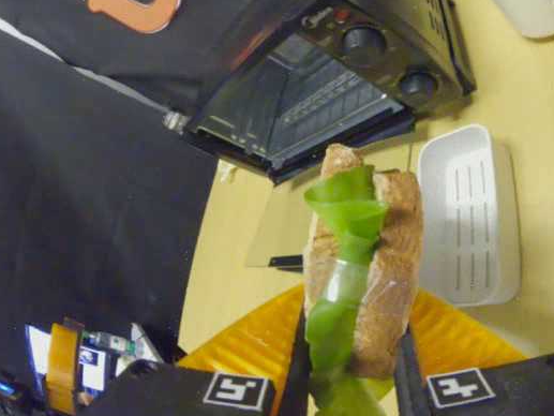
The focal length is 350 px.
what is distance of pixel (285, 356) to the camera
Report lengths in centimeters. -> 9.4
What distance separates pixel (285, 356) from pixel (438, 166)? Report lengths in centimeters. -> 25.8
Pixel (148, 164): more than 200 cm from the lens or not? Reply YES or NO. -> NO.
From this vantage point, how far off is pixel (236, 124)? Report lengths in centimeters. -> 50.5
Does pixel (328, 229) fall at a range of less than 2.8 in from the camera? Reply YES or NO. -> NO.
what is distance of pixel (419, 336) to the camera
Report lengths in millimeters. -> 96
